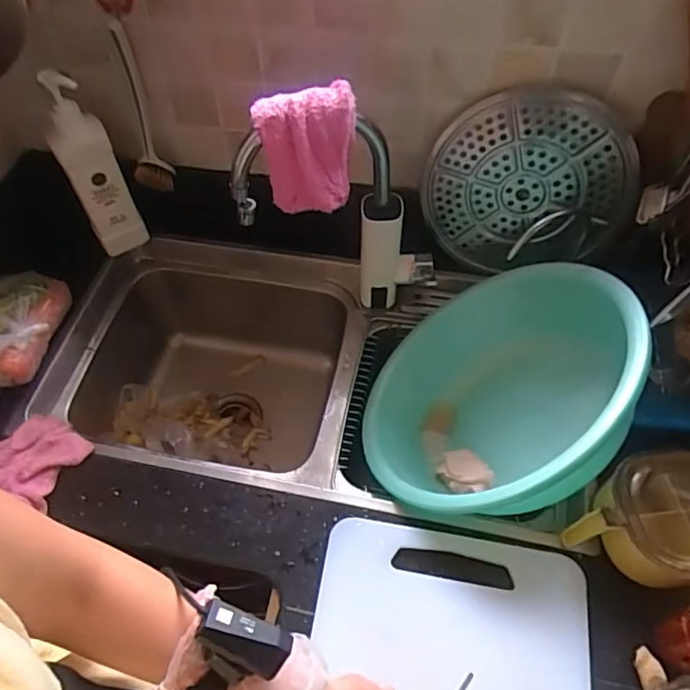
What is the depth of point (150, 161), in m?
0.79
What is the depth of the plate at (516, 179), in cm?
79.9
